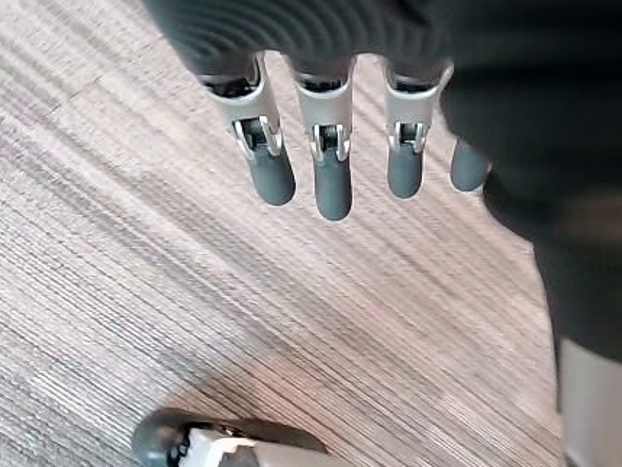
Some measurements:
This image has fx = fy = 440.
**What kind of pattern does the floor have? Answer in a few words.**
Thin streaky stripes

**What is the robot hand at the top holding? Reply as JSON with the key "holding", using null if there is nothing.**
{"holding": null}

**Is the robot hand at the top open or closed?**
Open, fingers extended

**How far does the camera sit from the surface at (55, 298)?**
About 19.2 inches

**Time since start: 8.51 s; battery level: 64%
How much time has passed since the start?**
8.51 s have passed since the start.

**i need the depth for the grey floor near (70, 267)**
About 19.5 inches

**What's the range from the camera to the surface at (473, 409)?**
About 19.9 inches

